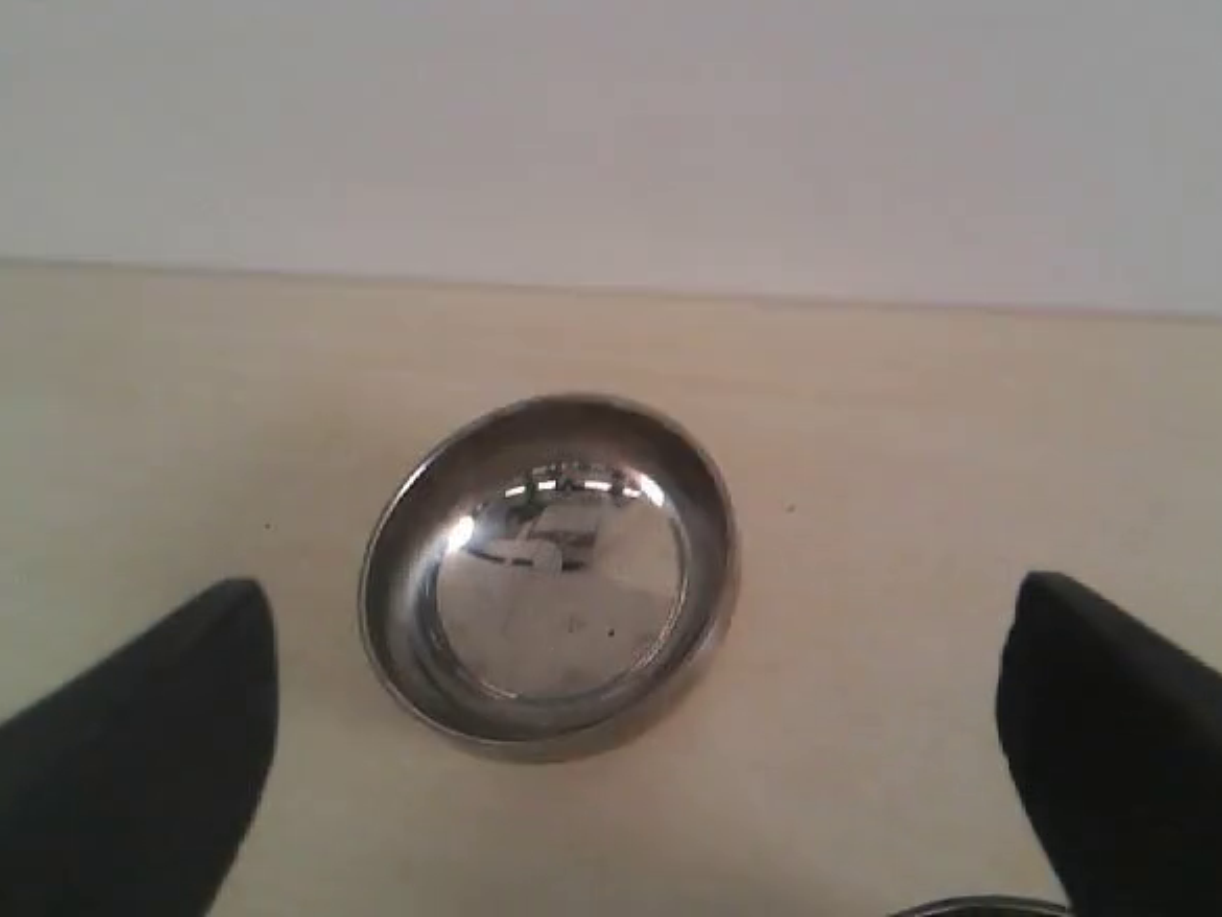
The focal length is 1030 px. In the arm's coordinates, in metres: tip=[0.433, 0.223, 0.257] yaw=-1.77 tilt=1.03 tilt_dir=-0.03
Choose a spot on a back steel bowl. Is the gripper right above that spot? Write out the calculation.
Back steel bowl: at (542, 573)
Going straight down, the gripper lands: below the picture
Error right in the picture ≈ -0.109 m
Error up in the picture ≈ 0.149 m
Picture right, in the arm's axes = (cos(yaw), sin(yaw)) = (cos(-1.77), sin(-1.77)) = (-0.198, -0.980)
Picture up, in the arm's axes = (-sin(yaw), cos(yaw)) = (0.980, -0.198)
Move = error right * picture right + error up * picture up = -0.109 * (-0.198, -0.980) + 0.149 * (0.980, -0.198) = (0.168, 0.077) m
Target = tip + move = (0.433, 0.223) + (0.168, 0.077) = (0.601, 0.300) m
Length of the move = sqrt(0.168^2 + 0.077^2) = 0.185 m
Lined up (within 0.02 m)? 0.185 >= 0.02, so no
